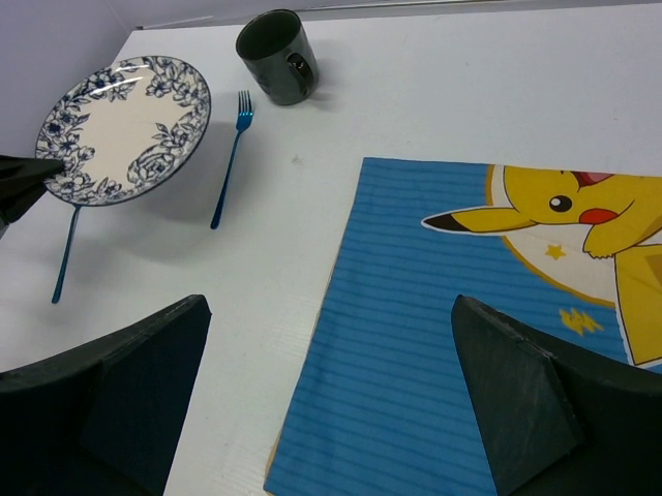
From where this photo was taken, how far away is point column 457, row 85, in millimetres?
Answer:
489
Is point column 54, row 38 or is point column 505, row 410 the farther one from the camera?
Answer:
point column 54, row 38
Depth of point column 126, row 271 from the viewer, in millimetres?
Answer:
534
